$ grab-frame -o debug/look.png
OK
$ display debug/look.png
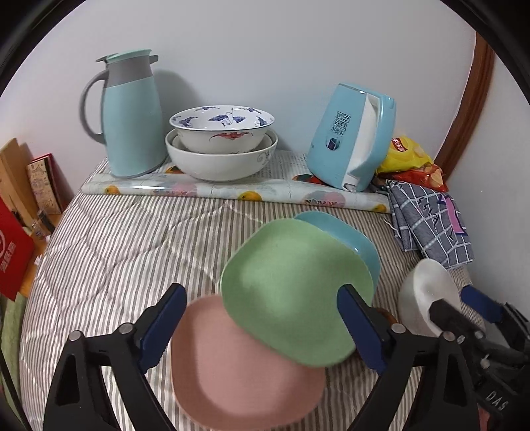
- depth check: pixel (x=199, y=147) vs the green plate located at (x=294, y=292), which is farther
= pixel (x=199, y=147)
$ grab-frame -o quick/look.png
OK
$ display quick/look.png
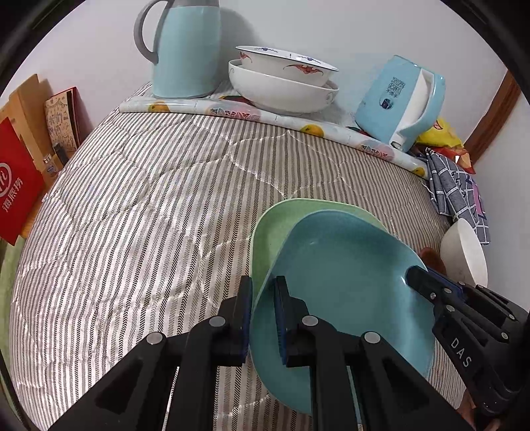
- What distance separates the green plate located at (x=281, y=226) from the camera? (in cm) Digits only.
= 16.6
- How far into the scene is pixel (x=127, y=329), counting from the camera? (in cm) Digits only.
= 12.3
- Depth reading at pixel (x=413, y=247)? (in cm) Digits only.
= 22.3
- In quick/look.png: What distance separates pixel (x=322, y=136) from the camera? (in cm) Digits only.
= 28.6
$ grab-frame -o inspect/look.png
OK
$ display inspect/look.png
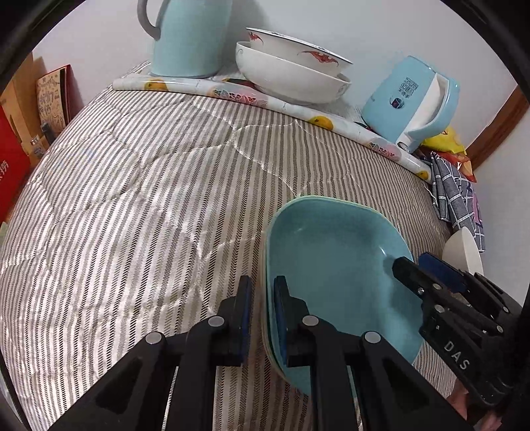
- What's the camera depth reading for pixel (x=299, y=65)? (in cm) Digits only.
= 18.2
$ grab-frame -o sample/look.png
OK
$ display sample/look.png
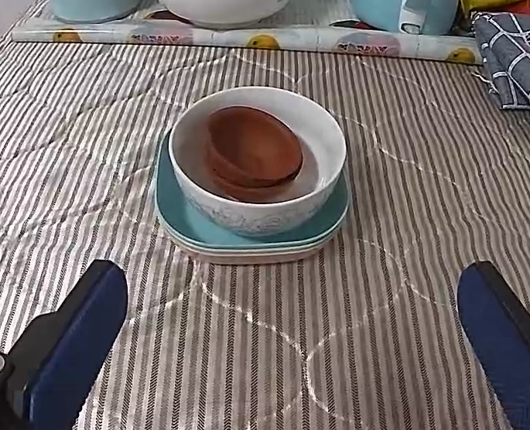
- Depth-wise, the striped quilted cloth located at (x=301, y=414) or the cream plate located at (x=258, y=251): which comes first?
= striped quilted cloth
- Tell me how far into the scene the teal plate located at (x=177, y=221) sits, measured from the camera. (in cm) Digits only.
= 32.3
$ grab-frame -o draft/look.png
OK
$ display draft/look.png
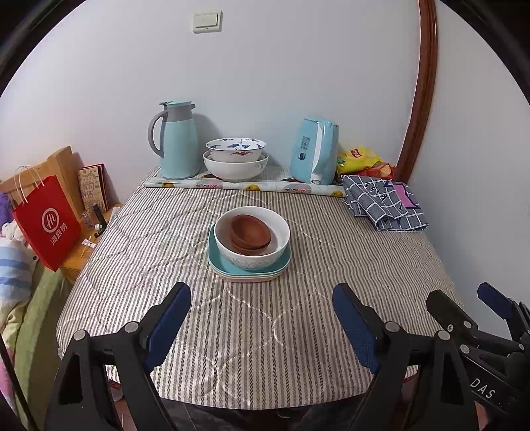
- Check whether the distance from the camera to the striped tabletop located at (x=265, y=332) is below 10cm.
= no
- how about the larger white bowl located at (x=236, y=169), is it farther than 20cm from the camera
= yes
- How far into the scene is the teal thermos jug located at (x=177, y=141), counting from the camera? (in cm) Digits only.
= 50.8
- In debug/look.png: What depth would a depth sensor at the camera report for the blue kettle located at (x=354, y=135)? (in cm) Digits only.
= 29.2
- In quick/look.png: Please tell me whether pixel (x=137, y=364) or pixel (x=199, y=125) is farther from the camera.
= pixel (x=199, y=125)
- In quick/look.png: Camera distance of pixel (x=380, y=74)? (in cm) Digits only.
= 26.8
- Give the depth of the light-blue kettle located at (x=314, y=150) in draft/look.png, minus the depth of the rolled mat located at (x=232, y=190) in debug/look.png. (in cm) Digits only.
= 22.5
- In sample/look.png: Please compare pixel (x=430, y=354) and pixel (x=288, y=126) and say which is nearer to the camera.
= pixel (x=430, y=354)
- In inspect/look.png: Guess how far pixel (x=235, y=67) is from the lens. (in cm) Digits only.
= 30.5
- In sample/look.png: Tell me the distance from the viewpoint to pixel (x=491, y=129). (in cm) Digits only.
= 46.2
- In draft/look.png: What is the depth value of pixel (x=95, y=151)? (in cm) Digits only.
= 59.6
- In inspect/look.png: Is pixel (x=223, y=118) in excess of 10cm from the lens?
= yes
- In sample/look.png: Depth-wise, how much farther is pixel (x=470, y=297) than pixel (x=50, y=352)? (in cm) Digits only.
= 2.8
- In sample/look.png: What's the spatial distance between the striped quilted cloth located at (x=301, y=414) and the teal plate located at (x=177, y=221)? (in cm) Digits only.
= 15.1
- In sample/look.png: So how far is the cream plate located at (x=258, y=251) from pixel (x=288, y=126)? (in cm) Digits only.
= 10.4
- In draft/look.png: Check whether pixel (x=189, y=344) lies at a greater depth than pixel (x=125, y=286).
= no
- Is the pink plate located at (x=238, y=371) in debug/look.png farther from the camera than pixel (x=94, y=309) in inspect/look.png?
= yes
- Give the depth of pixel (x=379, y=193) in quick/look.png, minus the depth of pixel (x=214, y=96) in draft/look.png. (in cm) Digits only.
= -28.6
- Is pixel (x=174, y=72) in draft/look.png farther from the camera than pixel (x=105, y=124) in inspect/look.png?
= yes
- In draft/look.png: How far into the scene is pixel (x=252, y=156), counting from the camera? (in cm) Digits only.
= 53.3
